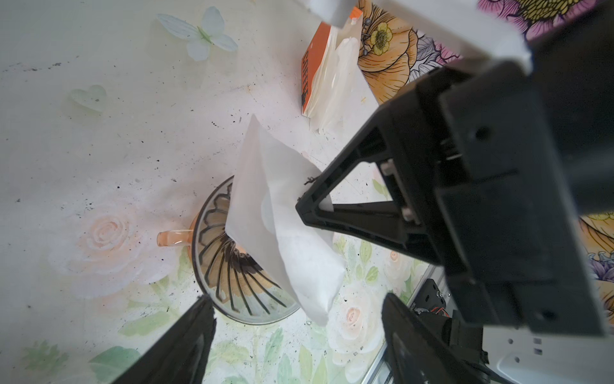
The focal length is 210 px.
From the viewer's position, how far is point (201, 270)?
0.145m

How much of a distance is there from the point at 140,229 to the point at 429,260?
299 mm

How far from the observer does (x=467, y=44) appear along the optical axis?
6.2 cm

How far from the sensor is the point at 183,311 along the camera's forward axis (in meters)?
0.261

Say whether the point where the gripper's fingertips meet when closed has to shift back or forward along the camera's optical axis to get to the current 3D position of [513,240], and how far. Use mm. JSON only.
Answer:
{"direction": "back", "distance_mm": 42}

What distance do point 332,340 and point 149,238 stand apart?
30.1cm

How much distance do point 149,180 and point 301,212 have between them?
0.791ft

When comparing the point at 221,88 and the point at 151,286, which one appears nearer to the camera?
the point at 151,286

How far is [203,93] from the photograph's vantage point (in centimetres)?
33.4

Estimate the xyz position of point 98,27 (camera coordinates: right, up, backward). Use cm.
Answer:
(-26.8, 19.6, -28.6)

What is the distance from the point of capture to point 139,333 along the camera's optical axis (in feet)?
0.782

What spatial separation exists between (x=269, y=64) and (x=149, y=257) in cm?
35.0

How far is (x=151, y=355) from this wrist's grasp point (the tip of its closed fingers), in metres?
0.053

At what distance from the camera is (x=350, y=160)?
3.79 inches

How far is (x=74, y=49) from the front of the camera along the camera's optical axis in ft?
0.880

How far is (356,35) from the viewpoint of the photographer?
347 mm

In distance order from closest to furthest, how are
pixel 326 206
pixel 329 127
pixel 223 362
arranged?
1. pixel 326 206
2. pixel 223 362
3. pixel 329 127

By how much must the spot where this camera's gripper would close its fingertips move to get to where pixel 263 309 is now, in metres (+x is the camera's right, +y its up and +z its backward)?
(-0.027, -0.038, -0.070)

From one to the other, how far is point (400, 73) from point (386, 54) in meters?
0.058

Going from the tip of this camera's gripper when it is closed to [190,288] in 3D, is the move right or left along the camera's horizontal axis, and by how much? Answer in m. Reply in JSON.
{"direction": "left", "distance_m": 0.135}

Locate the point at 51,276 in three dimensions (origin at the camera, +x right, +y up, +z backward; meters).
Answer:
(-0.250, -0.087, -0.217)

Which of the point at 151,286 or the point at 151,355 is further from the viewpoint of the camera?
the point at 151,286

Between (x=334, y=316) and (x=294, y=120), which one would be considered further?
(x=294, y=120)

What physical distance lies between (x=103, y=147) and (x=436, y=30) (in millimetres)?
340

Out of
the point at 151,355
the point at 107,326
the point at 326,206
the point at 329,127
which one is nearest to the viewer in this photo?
the point at 151,355

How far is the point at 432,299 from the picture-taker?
45.6 cm

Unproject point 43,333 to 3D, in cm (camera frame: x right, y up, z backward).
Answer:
(-24.5, -13.4, -20.6)
